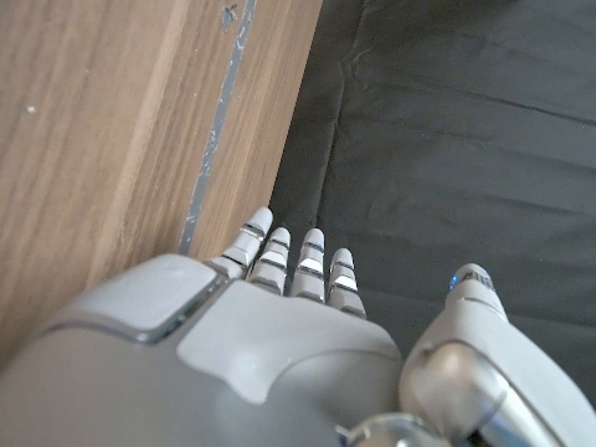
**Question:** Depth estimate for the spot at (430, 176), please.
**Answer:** Roughly 48.6 cm

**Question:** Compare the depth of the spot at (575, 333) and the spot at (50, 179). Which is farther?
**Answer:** The spot at (575, 333)

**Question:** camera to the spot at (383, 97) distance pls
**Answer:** Roughly 50.7 cm

